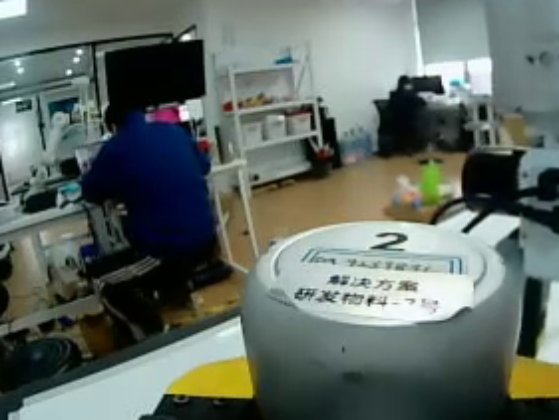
Quick one: how much further out is the spot at column 58, row 313 than the spot at column 64, row 359? Tell me briefly.
by 1.00 m
Let me know the depth of the spot at column 209, row 287. Tell me briefly.
2.66 m from the camera.
What's the depth to the spot at column 394, row 30? Tell me briefly.
Somewhere near 5.81 m.
Work out how far the spot at column 400, row 190 is from the camera's viewpoint. Tell me briefly.
Roughly 2.85 m from the viewpoint.
Tell me how far it is between the spot at column 58, row 313 and the spot at column 126, row 14. Tell me briefly.
4.56 m or so.
